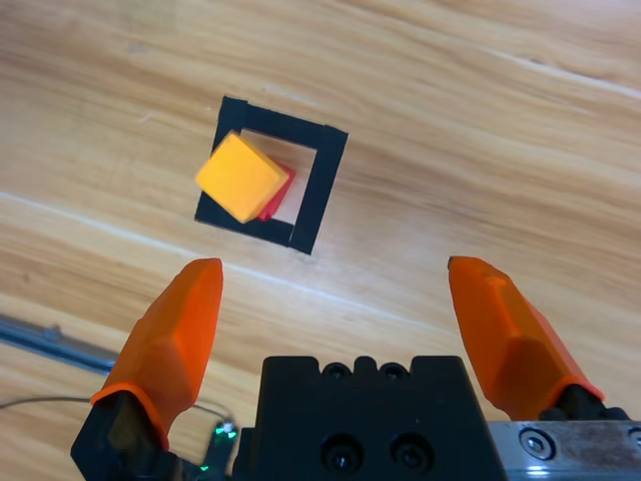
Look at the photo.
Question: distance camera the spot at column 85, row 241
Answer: Approximately 34.0 cm.

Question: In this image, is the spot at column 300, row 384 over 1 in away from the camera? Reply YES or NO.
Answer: YES.

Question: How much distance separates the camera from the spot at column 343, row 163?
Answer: Approximately 31.1 cm.

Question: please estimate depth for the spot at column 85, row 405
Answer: Approximately 37.1 cm.

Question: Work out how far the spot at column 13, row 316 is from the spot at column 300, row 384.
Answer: Approximately 39.9 cm.

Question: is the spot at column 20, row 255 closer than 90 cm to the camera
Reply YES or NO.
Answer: YES.

